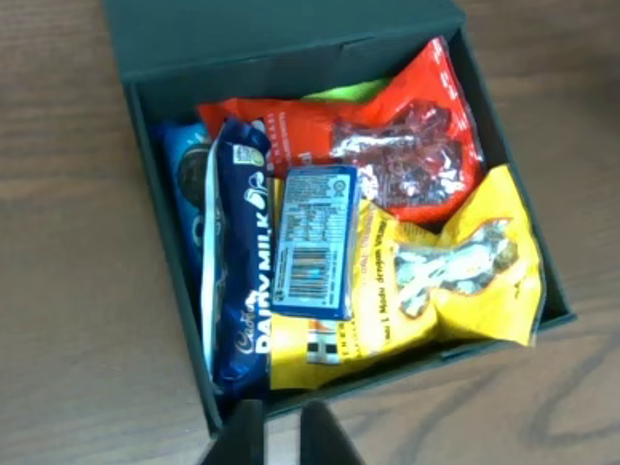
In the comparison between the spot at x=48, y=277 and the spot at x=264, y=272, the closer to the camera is the spot at x=264, y=272.
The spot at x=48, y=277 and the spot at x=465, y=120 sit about 27 centimeters from each other.
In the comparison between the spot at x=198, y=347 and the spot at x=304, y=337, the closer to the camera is the spot at x=198, y=347.
